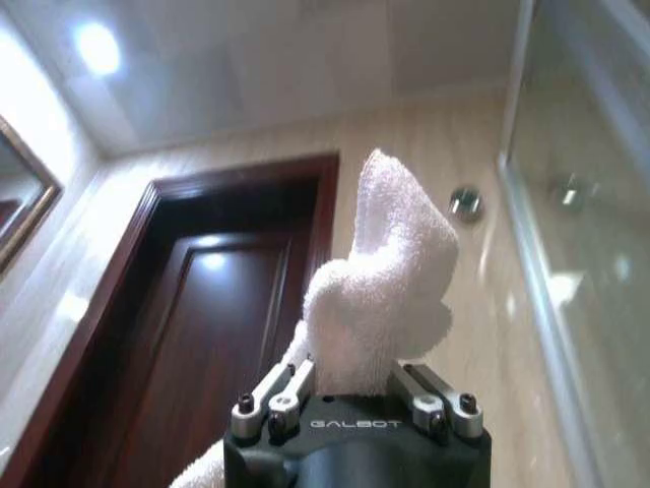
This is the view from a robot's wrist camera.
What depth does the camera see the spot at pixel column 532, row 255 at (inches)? Its depth is about 31.0 in.
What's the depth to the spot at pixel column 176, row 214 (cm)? The spot at pixel column 176, row 214 sits about 136.5 cm away.
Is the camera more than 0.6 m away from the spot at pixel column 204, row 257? Yes
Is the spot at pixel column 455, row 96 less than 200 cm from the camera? Yes
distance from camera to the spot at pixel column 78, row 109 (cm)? The depth is 154.5 cm.
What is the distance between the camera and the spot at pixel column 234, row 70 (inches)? Maybe 52.2 in.
